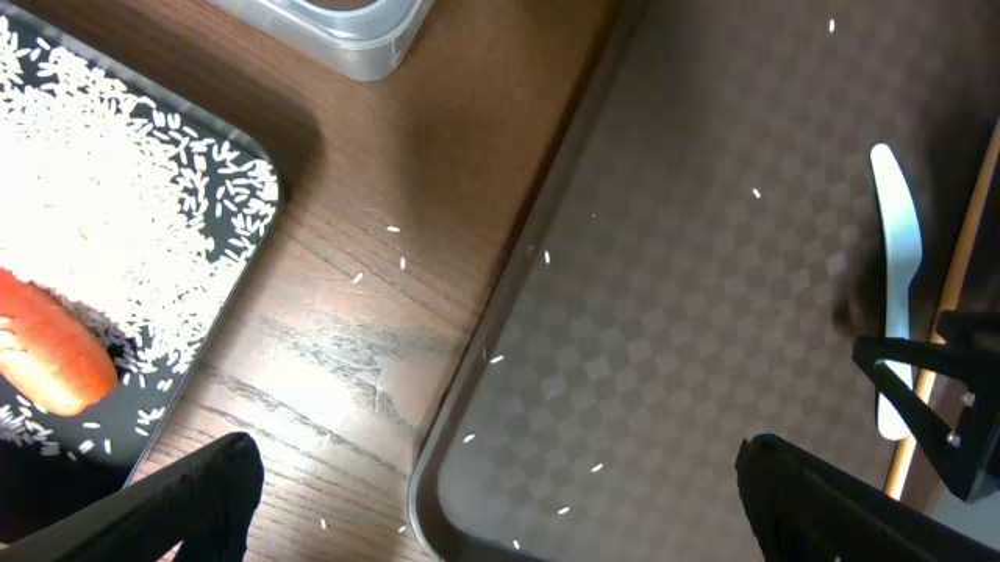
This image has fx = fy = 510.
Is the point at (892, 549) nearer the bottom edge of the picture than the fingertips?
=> yes
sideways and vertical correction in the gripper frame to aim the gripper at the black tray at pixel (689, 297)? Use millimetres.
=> 99 millimetres right, 54 millimetres down
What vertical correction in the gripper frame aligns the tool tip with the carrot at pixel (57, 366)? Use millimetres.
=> 49 millimetres down
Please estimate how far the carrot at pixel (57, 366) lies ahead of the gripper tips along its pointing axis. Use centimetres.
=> 9.8 centimetres
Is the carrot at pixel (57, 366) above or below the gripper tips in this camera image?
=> above
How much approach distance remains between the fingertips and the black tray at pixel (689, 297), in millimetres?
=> 168 millimetres
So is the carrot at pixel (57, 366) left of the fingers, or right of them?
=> left
